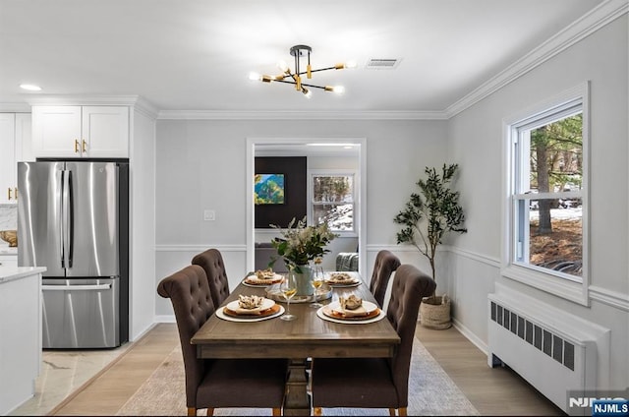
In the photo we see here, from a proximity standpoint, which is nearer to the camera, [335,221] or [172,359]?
[172,359]

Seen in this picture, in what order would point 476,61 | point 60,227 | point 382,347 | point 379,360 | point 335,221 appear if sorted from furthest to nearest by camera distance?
point 335,221 → point 60,227 → point 476,61 → point 379,360 → point 382,347

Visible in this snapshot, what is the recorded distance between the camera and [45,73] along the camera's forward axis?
3.12m

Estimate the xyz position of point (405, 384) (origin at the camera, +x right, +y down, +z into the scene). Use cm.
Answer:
(44, 85, 188)

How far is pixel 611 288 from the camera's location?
2.00 metres

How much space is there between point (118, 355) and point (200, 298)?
1.86 metres

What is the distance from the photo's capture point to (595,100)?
2125mm

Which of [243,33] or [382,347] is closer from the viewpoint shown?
[382,347]

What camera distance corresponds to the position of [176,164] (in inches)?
173

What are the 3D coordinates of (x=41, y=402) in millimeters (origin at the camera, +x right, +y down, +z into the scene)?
(-1823, 1297, 2594)

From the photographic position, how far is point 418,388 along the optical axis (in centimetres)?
274

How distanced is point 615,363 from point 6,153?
5349 mm

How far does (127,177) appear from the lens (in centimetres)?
373

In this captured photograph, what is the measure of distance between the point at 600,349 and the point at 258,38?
103 inches

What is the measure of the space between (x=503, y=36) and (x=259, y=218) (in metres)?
5.87

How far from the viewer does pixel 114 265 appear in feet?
11.8

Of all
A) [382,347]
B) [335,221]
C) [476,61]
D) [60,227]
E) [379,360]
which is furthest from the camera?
[335,221]

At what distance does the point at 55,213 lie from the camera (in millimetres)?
3521

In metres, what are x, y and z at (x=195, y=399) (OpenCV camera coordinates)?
(-0.57, 0.91, 1.85)

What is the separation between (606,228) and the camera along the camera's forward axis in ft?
6.70

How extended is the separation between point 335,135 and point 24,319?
3247mm

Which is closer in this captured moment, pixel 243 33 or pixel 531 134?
pixel 243 33

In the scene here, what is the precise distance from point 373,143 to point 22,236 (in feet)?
11.8
